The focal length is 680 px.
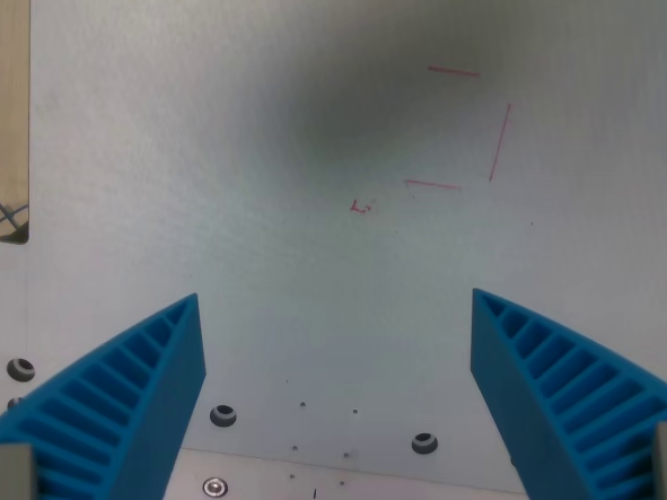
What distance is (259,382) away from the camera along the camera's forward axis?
46.1 cm

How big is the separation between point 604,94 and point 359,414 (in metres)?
0.256

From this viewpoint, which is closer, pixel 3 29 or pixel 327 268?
pixel 3 29

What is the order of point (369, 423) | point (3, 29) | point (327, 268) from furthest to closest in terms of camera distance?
point (369, 423) → point (327, 268) → point (3, 29)

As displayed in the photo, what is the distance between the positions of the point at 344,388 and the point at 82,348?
0.175 m

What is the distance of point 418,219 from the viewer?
1.369 feet

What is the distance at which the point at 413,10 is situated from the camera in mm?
368

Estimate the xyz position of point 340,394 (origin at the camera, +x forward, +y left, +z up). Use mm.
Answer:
(466, -5, -99)

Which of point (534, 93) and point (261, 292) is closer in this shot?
point (534, 93)

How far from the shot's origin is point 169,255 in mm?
424

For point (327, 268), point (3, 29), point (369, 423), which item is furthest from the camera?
point (369, 423)

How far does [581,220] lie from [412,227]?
10.3 centimetres

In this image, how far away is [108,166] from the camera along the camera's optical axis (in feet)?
1.315

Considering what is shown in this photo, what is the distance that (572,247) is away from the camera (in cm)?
42.7

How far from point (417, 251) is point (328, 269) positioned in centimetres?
5.6

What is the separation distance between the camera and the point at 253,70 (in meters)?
0.380

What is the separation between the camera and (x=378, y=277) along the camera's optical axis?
43.2 cm

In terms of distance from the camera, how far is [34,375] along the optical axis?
17.97 inches

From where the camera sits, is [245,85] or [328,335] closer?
[245,85]

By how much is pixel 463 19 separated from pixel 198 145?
163mm

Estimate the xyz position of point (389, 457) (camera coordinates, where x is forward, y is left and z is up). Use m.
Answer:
(0.485, -0.040, -0.148)

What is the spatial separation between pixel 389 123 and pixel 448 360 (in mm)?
167

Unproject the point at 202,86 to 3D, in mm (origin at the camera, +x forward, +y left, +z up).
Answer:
(383, 73, 91)
